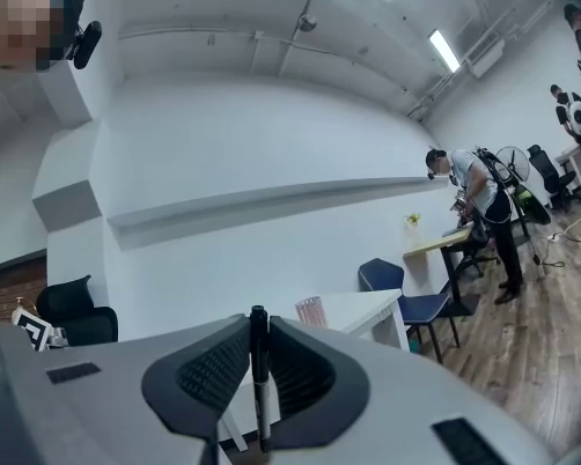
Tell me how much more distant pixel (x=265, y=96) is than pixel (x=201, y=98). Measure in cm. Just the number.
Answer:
32
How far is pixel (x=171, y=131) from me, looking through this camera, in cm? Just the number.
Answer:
97
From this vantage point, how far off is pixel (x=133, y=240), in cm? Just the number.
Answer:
80
